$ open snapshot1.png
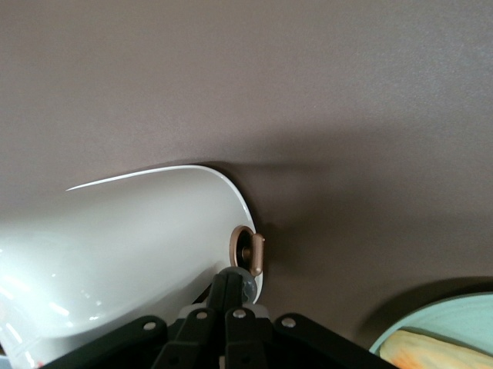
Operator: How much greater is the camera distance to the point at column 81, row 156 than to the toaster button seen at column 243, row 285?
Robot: 16.0 cm
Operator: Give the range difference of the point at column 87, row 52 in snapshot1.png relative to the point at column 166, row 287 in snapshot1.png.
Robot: 12.9 cm
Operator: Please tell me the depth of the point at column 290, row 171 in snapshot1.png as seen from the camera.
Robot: 22.7 cm
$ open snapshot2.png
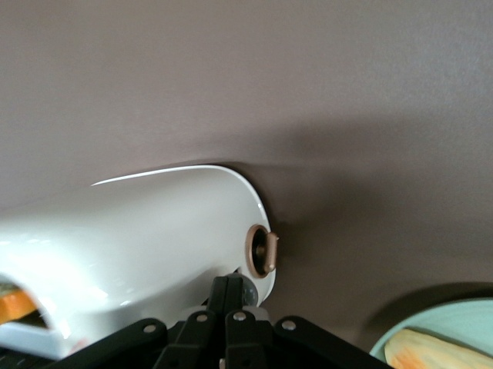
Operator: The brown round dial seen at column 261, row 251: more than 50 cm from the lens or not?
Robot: no
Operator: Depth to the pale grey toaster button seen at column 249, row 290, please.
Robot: 15.9 cm
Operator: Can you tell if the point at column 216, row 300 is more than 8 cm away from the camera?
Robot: yes
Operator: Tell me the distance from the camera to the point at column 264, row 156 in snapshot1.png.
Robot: 23.1 cm
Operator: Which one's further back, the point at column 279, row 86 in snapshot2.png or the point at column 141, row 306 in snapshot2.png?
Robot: the point at column 279, row 86 in snapshot2.png
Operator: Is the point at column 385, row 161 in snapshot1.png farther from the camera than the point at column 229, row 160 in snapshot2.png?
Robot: no
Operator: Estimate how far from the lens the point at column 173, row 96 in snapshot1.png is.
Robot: 24.8 cm
